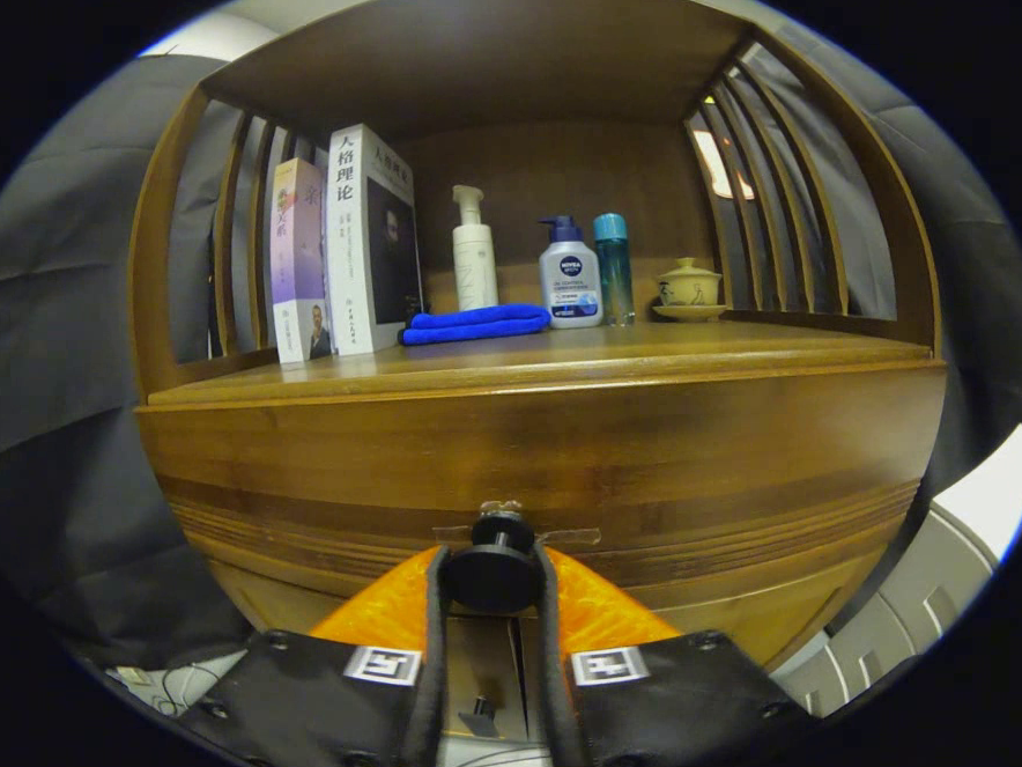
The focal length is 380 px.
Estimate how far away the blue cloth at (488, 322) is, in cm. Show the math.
True span ≈ 13.6 cm
Edge pixels: (400, 332), (551, 315)
Span in pixels = √((551 − 400)² + (332 − 315)²) = 152 px
Distance = focal length × true span ÷ span in pixels = 380 × 13.6 ÷ 152 = 34.0 cm
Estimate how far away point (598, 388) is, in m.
0.14
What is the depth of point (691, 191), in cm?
39.7
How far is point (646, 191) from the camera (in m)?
0.41
